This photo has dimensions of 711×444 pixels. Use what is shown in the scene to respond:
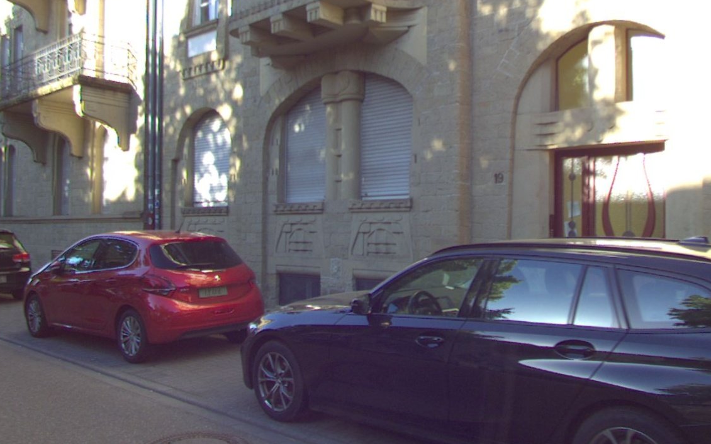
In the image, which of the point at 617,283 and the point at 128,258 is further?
the point at 128,258

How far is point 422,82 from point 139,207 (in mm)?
7729

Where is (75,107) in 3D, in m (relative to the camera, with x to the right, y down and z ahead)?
(-5.90, -2.35, 13.43)

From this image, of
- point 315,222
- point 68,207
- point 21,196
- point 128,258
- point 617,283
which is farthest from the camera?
point 21,196

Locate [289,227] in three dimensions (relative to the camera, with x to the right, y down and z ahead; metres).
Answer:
(-1.10, 0.09, 10.56)

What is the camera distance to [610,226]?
7.52 metres

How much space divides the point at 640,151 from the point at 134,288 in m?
6.05

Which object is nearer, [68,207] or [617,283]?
[617,283]

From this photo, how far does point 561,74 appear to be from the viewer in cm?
803

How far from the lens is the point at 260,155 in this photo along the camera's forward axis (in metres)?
10.9

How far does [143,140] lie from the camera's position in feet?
44.7

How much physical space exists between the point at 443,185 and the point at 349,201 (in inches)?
71.7

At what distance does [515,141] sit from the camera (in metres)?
7.98

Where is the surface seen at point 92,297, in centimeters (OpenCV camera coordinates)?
(-318, 89, 773)

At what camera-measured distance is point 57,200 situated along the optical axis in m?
16.9

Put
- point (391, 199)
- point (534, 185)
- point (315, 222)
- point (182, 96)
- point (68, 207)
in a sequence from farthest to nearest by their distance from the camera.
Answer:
point (68, 207), point (182, 96), point (315, 222), point (391, 199), point (534, 185)

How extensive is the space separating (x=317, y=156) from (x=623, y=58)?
5002 mm

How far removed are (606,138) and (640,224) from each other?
1.06m

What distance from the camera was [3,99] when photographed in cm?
1934

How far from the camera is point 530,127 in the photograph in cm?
787

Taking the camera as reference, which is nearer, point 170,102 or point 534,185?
point 534,185

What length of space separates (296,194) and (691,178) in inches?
242

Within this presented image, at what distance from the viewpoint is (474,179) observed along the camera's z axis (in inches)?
327
